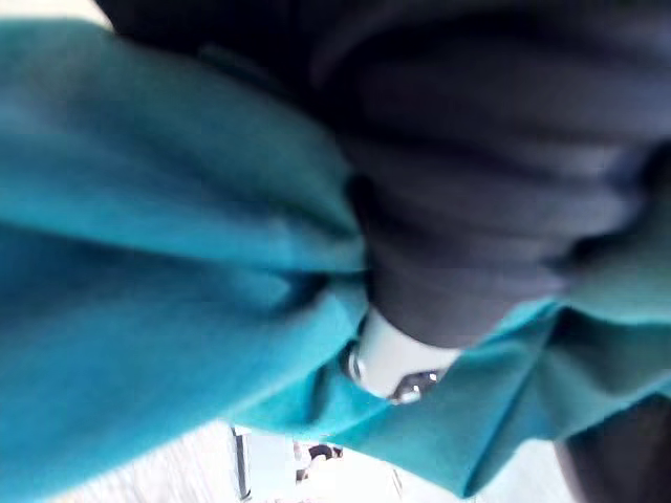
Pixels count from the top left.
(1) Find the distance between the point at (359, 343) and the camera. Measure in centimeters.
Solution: approx. 9.0 cm
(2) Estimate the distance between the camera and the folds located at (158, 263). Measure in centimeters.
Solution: approx. 5.6 cm
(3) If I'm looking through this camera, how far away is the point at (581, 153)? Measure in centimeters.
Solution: approx. 5.5 cm
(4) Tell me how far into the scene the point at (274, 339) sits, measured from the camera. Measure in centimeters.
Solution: approx. 6.4 cm
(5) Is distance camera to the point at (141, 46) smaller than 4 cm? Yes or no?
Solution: no
